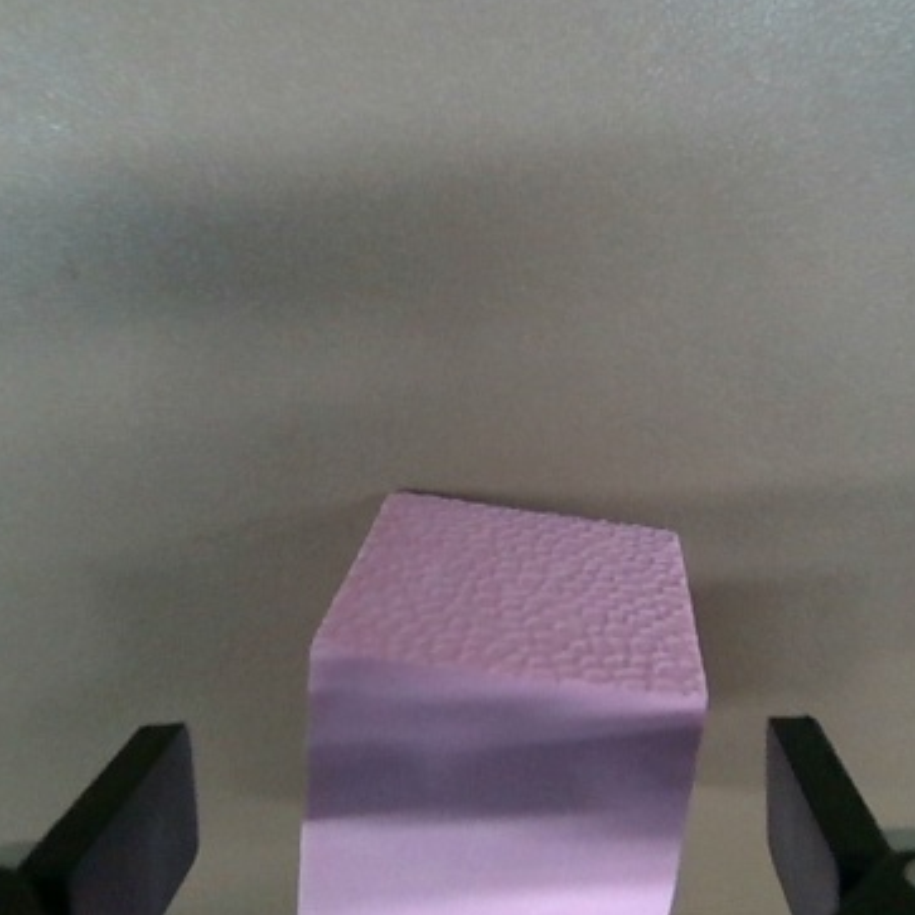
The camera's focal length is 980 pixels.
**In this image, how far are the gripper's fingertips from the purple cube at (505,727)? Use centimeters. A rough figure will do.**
3 centimeters

